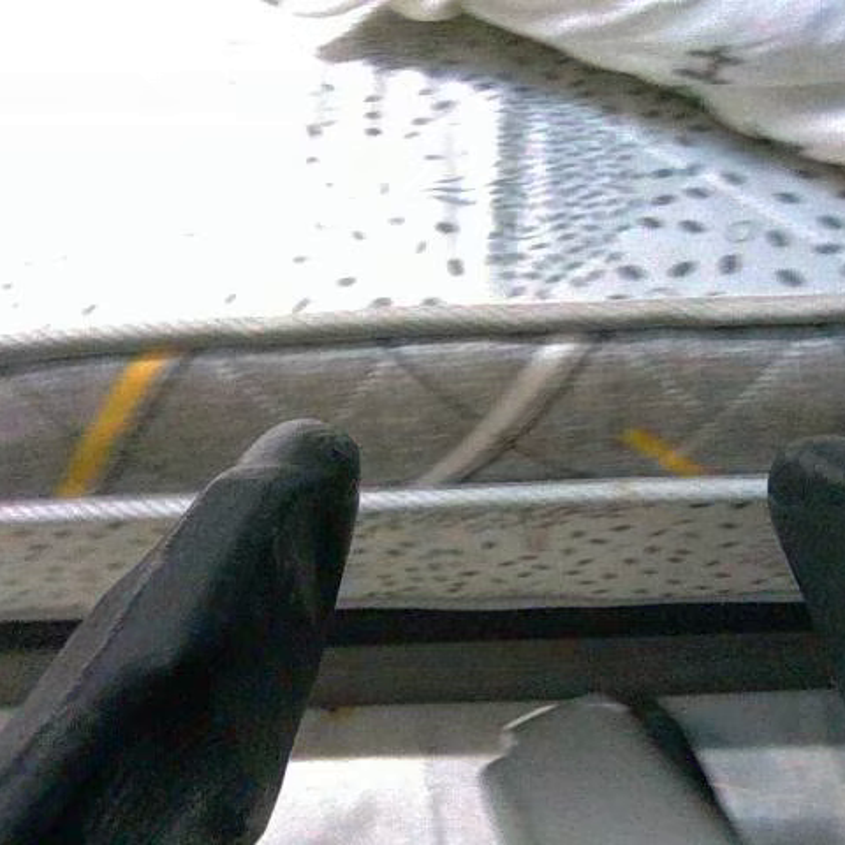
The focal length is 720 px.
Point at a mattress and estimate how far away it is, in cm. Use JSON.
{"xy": [571, 300], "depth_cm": 21.6}
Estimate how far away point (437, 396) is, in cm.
23.5
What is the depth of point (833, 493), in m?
0.085
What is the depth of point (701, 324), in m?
0.218
